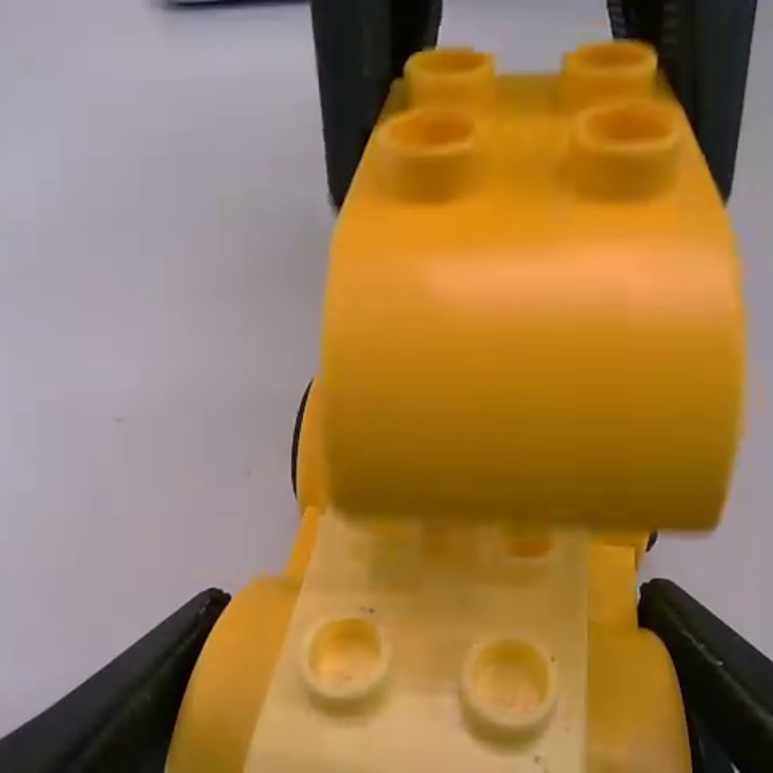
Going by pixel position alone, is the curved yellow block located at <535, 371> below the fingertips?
No.
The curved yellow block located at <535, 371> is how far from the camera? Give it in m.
0.05 m.
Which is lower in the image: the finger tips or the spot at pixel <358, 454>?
The finger tips.
